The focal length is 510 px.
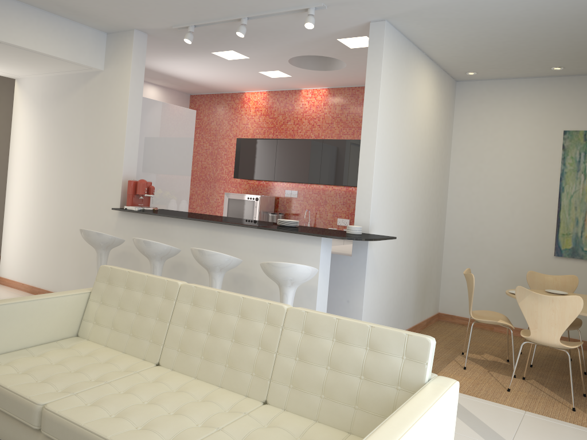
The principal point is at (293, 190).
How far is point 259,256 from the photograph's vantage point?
179 inches

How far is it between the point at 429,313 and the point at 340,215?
1.95 metres

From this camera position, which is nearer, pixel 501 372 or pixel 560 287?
pixel 501 372

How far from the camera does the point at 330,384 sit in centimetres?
245

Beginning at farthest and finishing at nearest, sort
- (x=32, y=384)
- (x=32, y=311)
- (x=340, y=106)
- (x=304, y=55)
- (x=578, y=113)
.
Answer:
(x=340, y=106) → (x=304, y=55) → (x=578, y=113) → (x=32, y=311) → (x=32, y=384)

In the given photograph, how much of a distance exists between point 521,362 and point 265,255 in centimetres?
289

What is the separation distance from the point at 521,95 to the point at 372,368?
16.7ft

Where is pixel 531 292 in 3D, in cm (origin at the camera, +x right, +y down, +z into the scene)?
(197, 85, 420)

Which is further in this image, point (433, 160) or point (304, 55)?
point (304, 55)

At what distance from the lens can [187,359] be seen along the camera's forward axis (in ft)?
9.56

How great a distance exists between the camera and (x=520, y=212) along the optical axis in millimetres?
6280

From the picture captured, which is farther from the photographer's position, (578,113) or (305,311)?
(578,113)

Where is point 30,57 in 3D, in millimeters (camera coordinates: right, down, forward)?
(-2844, -1431, 5478)

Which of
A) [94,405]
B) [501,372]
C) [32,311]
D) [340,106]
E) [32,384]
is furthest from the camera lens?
[340,106]

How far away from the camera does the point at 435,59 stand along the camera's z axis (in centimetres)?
586

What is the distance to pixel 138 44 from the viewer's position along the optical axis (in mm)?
5654

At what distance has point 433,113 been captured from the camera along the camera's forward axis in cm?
602

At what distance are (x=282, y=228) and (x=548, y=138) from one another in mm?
3724

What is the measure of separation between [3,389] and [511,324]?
428 cm

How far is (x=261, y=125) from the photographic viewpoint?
334 inches

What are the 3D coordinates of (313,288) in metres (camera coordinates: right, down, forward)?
(0.17, 0.82, 4.23)

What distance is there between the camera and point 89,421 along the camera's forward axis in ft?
7.44

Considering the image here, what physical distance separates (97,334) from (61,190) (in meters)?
3.36
